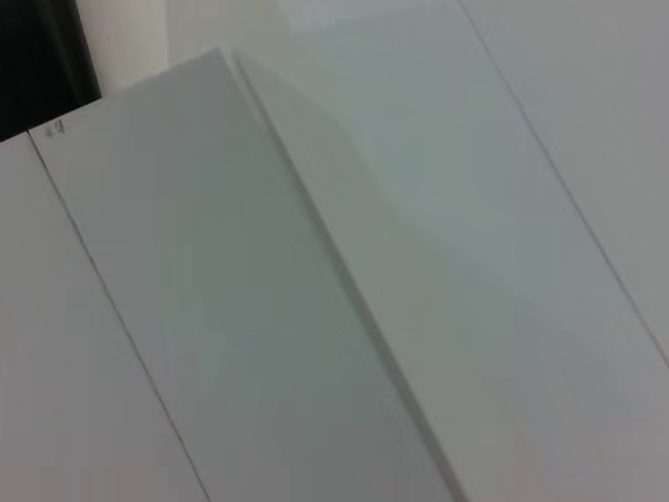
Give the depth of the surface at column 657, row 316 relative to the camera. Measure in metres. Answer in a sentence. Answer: The surface at column 657, row 316 sits about 0.619 meters away.
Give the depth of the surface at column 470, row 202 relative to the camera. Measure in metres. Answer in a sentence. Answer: The surface at column 470, row 202 sits about 0.823 meters away.
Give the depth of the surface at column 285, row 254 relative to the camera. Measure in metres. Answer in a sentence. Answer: The surface at column 285, row 254 sits about 1.472 meters away.
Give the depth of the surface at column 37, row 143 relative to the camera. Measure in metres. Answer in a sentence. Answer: The surface at column 37, row 143 sits about 1.471 meters away.
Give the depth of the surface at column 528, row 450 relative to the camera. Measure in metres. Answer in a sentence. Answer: The surface at column 528, row 450 sits about 0.993 meters away.
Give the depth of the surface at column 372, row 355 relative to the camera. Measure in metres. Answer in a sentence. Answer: The surface at column 372, row 355 sits about 1.457 meters away.
